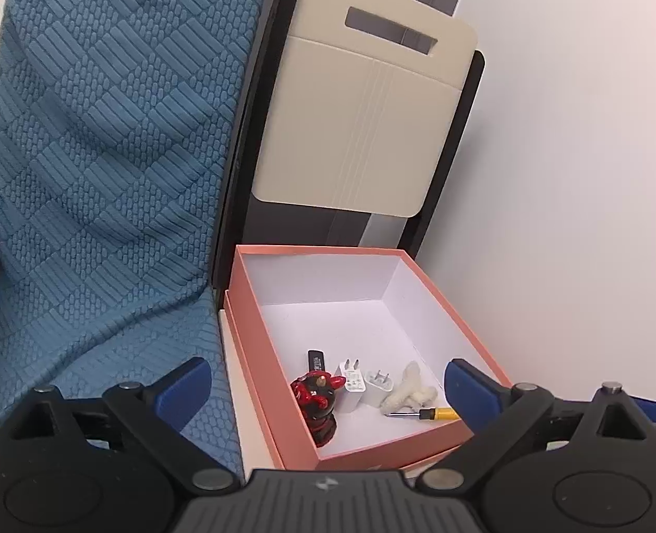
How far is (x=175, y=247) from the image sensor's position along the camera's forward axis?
1.858ft

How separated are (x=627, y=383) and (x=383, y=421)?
0.367 metres

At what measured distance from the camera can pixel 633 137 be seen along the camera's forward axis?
0.416 metres

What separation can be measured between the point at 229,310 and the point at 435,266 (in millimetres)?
437

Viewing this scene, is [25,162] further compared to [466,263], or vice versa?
[466,263]

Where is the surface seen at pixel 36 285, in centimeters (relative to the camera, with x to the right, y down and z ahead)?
(-44.6, 2.6, 47.8)

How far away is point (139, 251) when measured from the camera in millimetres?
547

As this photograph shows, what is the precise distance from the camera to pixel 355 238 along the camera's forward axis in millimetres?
1204

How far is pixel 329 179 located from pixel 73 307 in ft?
1.456

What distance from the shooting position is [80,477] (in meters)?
0.050

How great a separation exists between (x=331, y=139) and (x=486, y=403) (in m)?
0.494

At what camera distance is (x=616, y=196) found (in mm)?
450

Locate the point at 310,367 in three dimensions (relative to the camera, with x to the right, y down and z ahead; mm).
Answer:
(-26, 146, 554)

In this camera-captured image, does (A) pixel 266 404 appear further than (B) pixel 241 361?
No

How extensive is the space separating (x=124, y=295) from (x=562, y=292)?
2.256ft

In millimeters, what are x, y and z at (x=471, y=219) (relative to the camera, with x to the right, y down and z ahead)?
(277, -92, 718)

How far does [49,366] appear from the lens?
41.0 centimetres

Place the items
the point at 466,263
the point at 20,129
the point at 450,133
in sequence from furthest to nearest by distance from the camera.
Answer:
the point at 466,263 > the point at 450,133 > the point at 20,129

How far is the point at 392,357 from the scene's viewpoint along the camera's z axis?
63.1 centimetres

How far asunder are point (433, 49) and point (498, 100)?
0.217 meters

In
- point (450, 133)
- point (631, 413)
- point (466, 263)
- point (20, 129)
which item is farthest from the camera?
point (466, 263)

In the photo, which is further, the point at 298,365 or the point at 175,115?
the point at 298,365

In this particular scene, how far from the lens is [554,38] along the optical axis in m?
0.522
